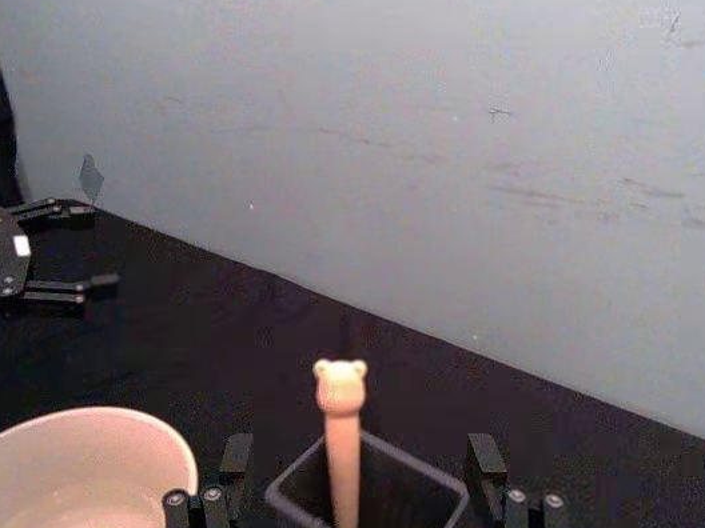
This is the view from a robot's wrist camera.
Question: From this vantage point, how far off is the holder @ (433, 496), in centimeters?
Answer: Its depth is about 20.4 cm.

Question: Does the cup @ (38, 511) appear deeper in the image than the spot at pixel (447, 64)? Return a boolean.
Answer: false

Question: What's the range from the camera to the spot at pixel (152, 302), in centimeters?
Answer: It's about 56.3 cm away.

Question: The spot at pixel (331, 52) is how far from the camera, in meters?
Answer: Its depth is about 0.492 m.

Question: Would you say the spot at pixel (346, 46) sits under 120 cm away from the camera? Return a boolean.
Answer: true

